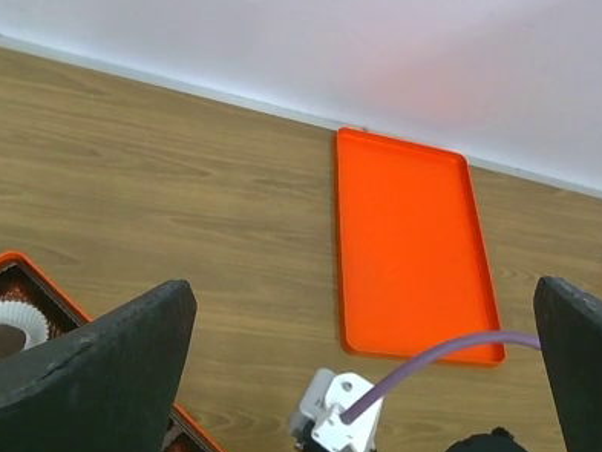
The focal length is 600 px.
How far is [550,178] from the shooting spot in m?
0.906

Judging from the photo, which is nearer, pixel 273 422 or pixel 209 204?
pixel 273 422

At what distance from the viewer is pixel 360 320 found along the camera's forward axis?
664 mm

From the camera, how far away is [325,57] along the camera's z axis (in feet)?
2.429

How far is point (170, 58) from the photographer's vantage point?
2.466 feet

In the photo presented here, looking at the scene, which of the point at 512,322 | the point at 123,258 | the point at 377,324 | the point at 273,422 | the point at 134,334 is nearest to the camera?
the point at 134,334

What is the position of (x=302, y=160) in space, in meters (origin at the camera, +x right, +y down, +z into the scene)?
(0.003, -0.084, 0.768)

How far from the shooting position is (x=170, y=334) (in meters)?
0.137

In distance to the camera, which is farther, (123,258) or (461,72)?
(461,72)

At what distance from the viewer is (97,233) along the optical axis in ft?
2.069

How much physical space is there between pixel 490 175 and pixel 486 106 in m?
0.114

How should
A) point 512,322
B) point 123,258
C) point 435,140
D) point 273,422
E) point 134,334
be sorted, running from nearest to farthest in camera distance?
point 134,334 → point 273,422 → point 123,258 → point 512,322 → point 435,140

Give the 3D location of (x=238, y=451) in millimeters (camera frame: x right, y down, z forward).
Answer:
(-56, 205, 554)

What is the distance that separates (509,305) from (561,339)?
656mm

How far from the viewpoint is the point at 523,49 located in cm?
72.0

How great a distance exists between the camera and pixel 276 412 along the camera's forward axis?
0.584 meters

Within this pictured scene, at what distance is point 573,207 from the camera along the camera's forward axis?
34.87 inches

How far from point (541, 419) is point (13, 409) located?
693mm

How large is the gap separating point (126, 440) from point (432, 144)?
0.800 m

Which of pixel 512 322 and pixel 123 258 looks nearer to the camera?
pixel 123 258

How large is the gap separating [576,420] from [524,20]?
2.196 ft

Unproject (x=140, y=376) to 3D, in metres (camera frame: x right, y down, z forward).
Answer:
(-0.031, 0.029, 0.119)

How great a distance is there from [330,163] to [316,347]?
0.256 metres
